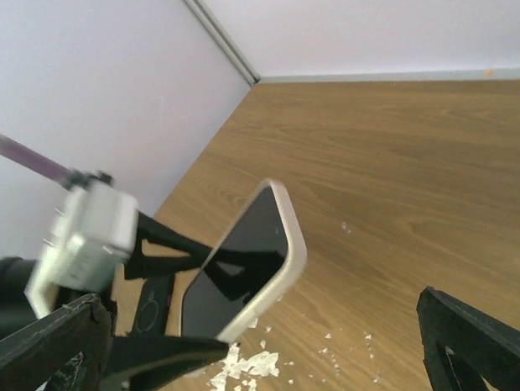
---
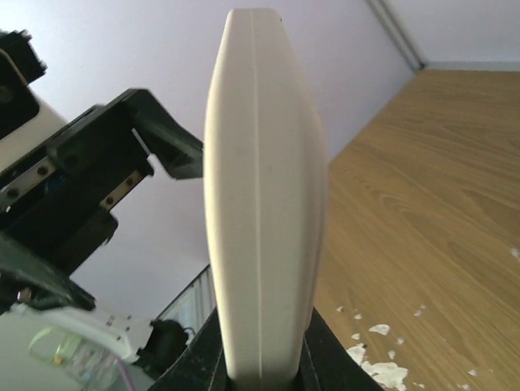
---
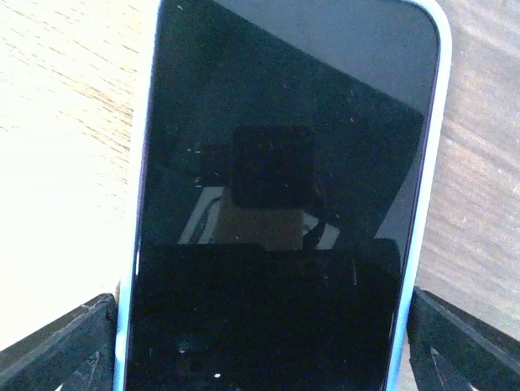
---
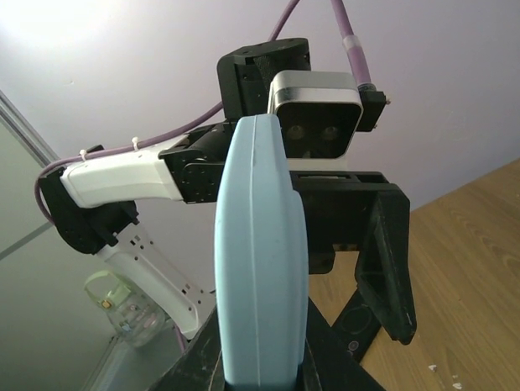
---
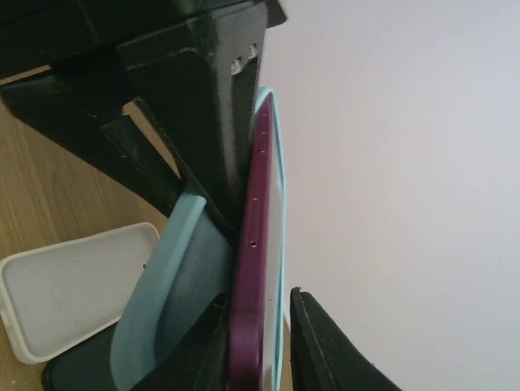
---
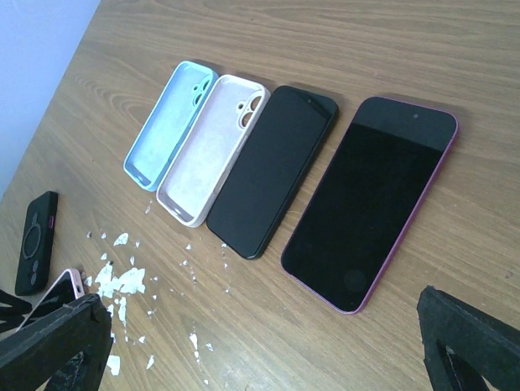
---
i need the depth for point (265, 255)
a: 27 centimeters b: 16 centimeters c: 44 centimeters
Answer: a
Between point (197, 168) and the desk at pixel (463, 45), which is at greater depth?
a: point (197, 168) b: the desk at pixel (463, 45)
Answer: a
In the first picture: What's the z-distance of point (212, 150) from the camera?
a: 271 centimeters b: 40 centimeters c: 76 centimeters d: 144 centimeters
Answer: c
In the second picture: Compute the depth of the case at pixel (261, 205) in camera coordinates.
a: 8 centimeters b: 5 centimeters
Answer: b
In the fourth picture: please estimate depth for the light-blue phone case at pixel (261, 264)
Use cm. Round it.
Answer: 5 centimeters
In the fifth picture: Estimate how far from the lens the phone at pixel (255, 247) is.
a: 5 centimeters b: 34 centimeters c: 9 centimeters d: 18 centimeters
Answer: c
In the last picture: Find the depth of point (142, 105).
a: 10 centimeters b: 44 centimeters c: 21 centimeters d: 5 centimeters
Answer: b
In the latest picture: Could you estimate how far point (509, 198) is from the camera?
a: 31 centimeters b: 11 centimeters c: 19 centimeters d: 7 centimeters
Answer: c
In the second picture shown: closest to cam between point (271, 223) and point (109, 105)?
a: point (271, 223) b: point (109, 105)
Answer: a
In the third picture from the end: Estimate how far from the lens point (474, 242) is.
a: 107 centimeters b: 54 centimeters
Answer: b
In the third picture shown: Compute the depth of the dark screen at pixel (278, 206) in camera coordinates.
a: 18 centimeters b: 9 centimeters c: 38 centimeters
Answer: b
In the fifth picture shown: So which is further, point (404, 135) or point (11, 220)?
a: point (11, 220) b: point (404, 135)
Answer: b
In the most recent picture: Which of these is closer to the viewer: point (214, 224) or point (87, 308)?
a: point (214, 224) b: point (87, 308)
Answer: b
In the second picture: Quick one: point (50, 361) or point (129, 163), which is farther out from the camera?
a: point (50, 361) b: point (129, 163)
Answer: a
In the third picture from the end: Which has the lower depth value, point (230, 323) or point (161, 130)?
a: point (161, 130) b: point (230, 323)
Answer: b
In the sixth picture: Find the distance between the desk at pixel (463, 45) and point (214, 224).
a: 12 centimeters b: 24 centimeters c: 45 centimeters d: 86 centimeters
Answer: b
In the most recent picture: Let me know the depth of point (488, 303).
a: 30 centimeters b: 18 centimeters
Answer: b
